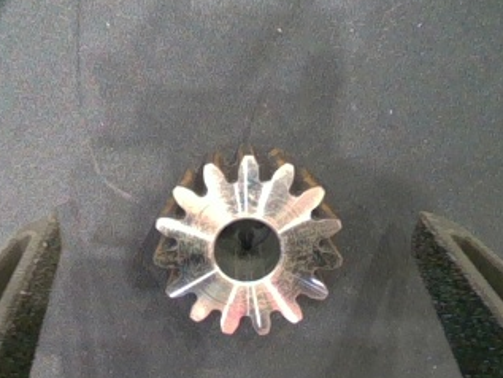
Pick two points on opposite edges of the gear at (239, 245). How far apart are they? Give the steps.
Actual size: about 3.7 cm
Endpoints: (175, 257), (338, 229)
Size in the image = sqrt((338 - 175)^2 + (257 - 229)^2) = 165 px
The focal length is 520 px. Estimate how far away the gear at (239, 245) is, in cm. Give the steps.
Depth = focal length * actual size / size in the image = 520 * 3.7 / 165 = 11.7 cm
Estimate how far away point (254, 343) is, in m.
0.150
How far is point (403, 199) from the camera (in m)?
0.133
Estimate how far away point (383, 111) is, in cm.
12.7
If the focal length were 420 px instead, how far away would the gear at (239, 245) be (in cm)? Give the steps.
Depth = focal length * actual size / size in the image = 420 * 3.7 / 165 = 9.4 cm
